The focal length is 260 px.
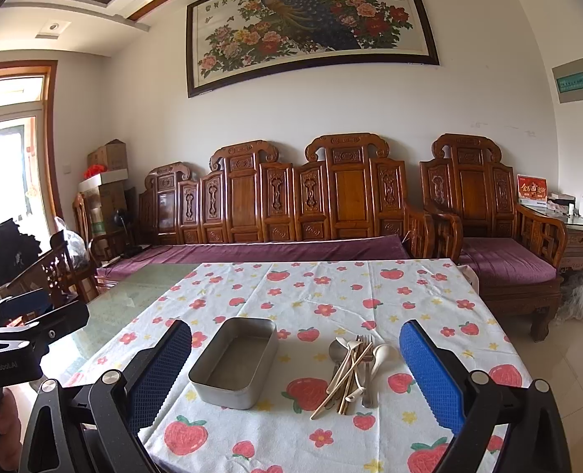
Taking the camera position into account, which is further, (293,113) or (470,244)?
(293,113)

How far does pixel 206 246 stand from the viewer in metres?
1.704

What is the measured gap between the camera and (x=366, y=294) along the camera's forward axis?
68.7 centimetres

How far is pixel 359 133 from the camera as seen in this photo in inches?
57.27

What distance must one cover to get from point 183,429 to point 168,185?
1.921 meters

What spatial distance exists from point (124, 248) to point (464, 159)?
2.567 m

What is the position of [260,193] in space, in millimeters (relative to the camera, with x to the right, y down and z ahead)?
(-207, -287, 1673)

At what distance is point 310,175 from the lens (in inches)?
62.24

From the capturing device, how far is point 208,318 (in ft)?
2.134

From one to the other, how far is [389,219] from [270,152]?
2.861ft

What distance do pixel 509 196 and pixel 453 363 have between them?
70.65 inches

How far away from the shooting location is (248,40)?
4.713 feet

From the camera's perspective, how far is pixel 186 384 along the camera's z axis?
41.4cm

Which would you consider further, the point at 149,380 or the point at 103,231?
the point at 103,231

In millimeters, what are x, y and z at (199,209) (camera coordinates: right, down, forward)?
(-684, -203, 1816)

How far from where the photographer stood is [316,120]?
5.033 ft

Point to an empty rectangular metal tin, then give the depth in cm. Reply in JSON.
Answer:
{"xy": [236, 366], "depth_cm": 46.5}

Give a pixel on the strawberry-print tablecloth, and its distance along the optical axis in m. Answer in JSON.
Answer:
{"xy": [297, 461], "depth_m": 0.252}

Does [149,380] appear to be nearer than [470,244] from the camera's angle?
Yes
